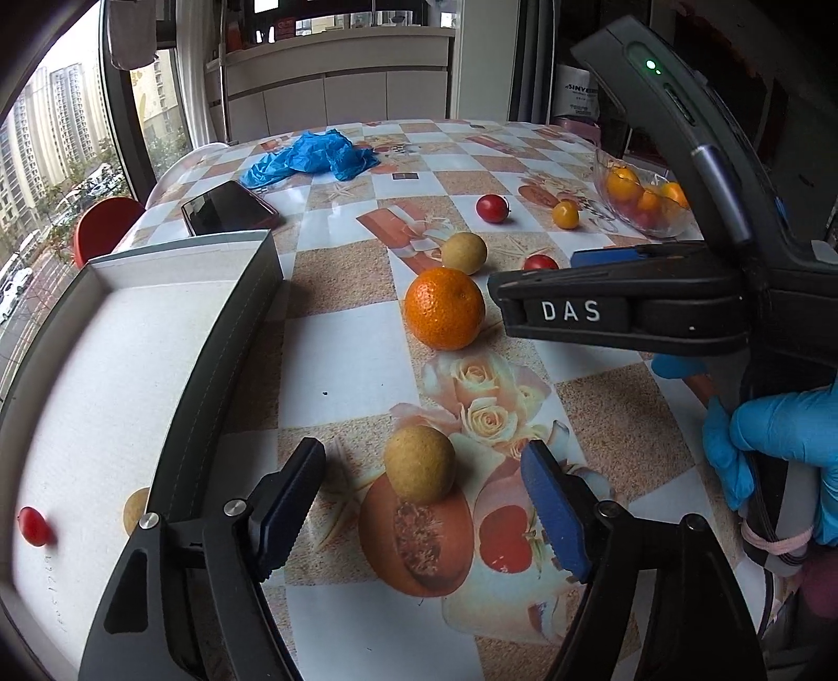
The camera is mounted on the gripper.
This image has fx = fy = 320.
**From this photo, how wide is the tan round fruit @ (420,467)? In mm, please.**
~23 mm.

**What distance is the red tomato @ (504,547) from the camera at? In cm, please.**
~10.1 cm.

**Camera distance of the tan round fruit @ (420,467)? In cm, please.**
~9.9 cm.

